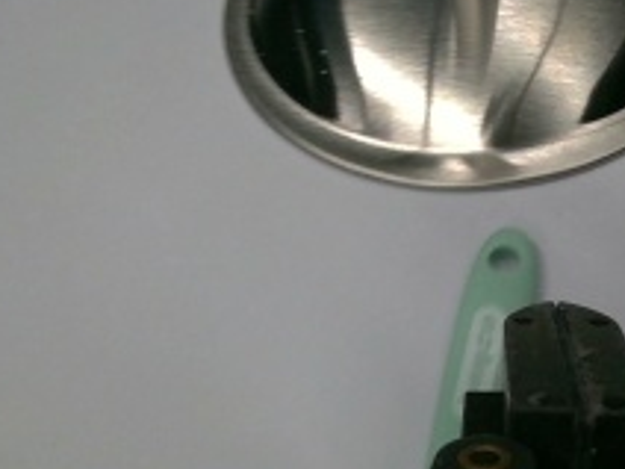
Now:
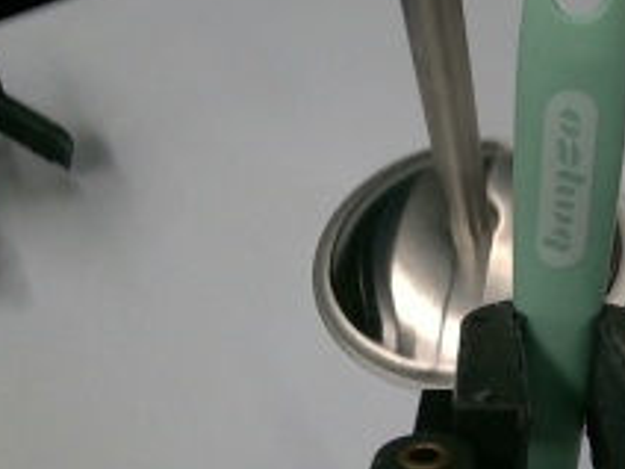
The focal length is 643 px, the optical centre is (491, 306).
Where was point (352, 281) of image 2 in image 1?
[283, 27]
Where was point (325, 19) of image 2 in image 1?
out of view
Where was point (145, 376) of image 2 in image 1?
out of view
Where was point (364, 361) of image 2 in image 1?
[310, 147]
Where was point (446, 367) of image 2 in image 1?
[437, 151]
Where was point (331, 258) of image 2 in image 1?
[251, 1]
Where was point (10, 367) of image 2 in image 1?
out of view
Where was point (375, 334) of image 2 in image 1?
[326, 106]
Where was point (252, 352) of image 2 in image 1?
[131, 143]
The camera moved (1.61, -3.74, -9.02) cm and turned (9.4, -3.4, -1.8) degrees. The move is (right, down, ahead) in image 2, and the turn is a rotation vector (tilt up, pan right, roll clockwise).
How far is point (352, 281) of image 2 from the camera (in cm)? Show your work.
Match in image 1: (283, 27)
Lens distortion: small
With the camera's turn undone = (283, 27) rotated by (-9.4, 3.4, 1.8) degrees = (341, 143)
Shift in y = 143 - 281 = -138 px
Pixels from centre = 143 - 306 = -163 px
Depth = (focal length * move down - pixels from centre * move ahead) / shift = (643 * (-3.74) - (-163) * (-9.02)) / (-138) = (-2404.82 - 1470.26) / (-138) = -3875.08 / (-138) = 28.1 cm
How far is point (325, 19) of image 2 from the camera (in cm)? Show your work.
Match in image 1: out of view, so can't triangulate
Estimated depth ≈ 42.2 cm
